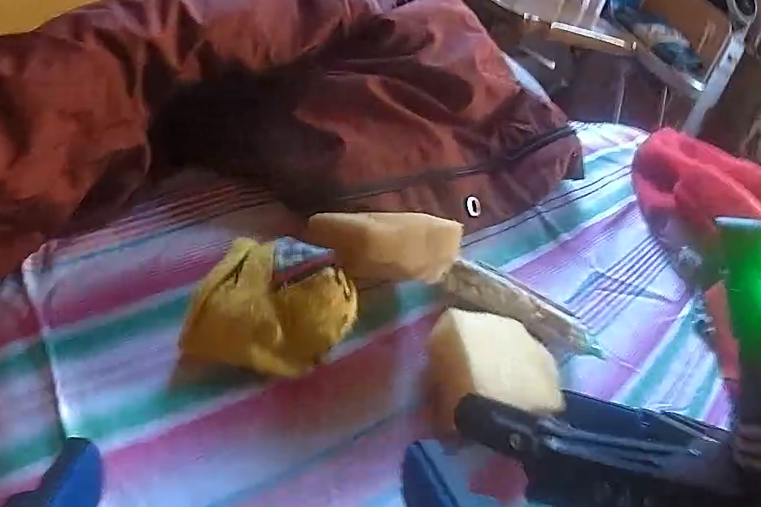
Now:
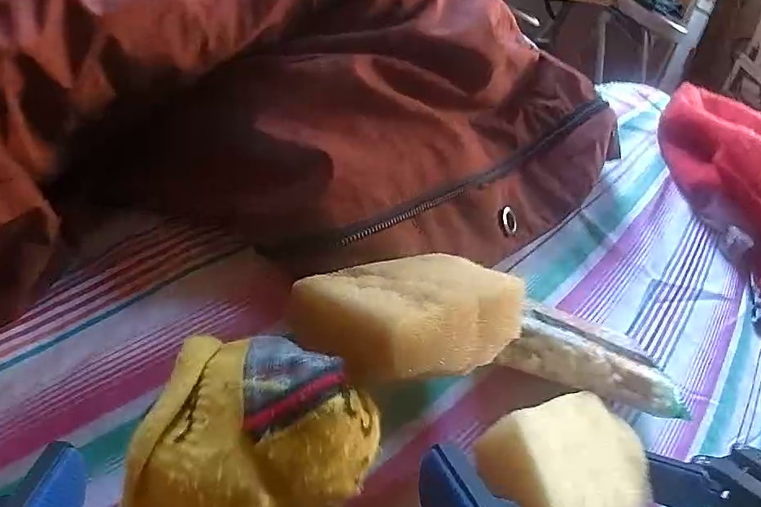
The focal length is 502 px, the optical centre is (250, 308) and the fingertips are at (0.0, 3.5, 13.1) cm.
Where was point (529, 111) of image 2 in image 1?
[503, 130]
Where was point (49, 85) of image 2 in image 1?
[164, 65]
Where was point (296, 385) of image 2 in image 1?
[305, 260]
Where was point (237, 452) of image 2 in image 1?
[264, 296]
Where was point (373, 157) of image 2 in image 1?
[374, 145]
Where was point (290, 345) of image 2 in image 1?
[303, 243]
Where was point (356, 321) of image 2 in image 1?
[345, 234]
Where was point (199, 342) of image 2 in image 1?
[246, 239]
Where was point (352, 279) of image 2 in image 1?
[347, 214]
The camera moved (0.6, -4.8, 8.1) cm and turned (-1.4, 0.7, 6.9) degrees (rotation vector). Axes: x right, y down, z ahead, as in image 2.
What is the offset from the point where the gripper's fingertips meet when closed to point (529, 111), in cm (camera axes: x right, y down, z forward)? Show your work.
In image 1: (503, 130)
Lens distortion: too large to triangulate
Depth: about 24.4 cm
Right of the camera: about 16.3 cm
Down from the camera: about -11.6 cm
From the fingertips = (right, down, depth) - fingertips = (16.3, -11.6, 24.4) - (0.0, 3.5, 13.1) = (16.3, -15.1, 11.3) cm
Between the fingers? no
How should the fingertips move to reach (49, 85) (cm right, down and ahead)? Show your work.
In image 1: (164, 65)
Lens distortion: too large to triangulate
Depth: about 14.9 cm
Right of the camera: about -6.9 cm
Down from the camera: about -7.6 cm
From the fingertips = (right, down, depth) - fingertips = (-6.9, -7.6, 14.9) - (0.0, 3.5, 13.1) = (-6.9, -11.1, 1.8) cm
Between the fingers? no
